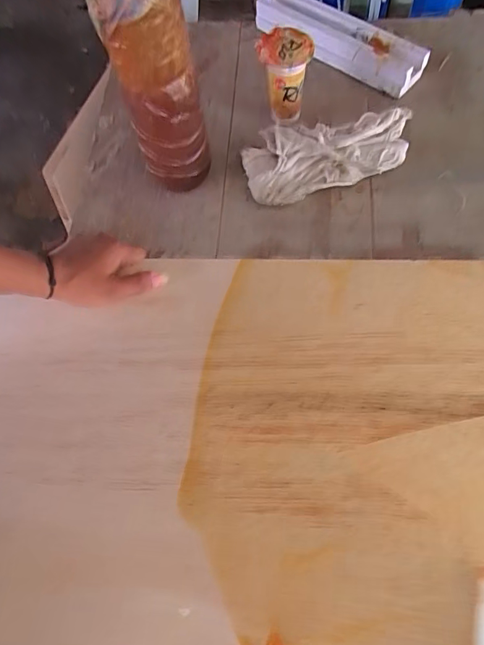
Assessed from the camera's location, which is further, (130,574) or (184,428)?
(184,428)

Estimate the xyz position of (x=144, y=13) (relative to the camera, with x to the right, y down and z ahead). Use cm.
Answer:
(-8.2, -26.2, 41.3)

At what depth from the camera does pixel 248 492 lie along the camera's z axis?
0.390 metres

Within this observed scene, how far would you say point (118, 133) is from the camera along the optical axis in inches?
26.62

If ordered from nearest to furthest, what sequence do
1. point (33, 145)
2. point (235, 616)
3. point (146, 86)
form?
point (235, 616), point (146, 86), point (33, 145)

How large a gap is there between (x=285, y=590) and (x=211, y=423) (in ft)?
0.553

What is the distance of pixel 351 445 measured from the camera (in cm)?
40.0

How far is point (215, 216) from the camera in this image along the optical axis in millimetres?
591

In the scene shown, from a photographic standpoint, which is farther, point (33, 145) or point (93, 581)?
point (33, 145)

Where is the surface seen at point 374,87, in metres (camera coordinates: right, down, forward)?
(0.202, -0.347, 0.680)

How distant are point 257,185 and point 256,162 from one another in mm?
45

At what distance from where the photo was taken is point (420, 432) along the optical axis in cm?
39.6

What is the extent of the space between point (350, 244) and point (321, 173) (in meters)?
0.099

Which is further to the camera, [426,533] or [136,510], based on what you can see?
[136,510]

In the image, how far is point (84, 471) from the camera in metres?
0.415

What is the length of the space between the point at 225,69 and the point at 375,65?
0.765ft

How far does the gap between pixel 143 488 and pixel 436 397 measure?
0.303 m

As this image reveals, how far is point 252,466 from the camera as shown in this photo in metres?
0.401

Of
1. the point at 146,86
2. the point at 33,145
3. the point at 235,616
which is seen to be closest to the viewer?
the point at 235,616

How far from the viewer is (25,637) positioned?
35.6 cm

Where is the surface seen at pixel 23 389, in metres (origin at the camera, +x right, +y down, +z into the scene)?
(-0.228, 0.074, 0.460)

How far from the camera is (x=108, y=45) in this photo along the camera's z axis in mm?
459

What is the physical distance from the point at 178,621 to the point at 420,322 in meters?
0.373
